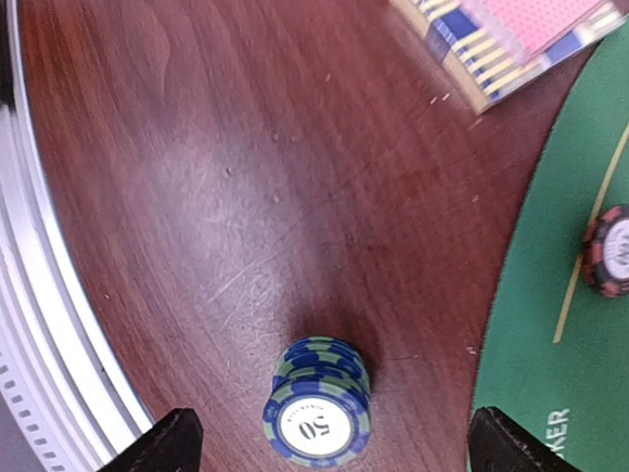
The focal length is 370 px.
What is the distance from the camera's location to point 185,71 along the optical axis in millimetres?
152

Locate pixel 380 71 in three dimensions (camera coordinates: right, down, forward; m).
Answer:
(0.027, -0.069, 0.141)

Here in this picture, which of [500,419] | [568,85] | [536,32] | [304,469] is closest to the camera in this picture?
[500,419]

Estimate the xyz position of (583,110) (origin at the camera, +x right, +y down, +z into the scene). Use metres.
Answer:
(0.121, -0.057, 0.128)

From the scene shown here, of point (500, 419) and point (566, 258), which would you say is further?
point (566, 258)

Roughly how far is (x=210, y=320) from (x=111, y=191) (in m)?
0.079

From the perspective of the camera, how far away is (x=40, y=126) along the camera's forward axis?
0.164 metres

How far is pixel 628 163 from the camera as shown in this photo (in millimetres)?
126

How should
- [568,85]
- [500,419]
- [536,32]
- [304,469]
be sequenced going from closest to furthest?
[500,419] → [536,32] → [568,85] → [304,469]

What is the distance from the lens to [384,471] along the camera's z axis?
151 millimetres

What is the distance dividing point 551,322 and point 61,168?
25.3 cm

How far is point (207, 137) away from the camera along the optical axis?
0.152m

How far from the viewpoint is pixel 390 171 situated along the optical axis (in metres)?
0.143

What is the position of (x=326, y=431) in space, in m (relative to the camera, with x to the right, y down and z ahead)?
(0.004, 0.071, 0.122)

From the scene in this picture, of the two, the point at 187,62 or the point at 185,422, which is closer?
the point at 185,422

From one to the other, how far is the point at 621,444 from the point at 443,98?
212 mm

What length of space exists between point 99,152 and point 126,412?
0.137 metres

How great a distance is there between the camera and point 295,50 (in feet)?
0.475

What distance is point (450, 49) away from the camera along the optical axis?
0.121 meters

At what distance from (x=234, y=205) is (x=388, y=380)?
0.326 ft

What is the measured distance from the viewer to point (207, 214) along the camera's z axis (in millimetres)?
154

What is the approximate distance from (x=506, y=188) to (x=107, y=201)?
182 millimetres

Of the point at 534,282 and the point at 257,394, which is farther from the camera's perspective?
the point at 257,394
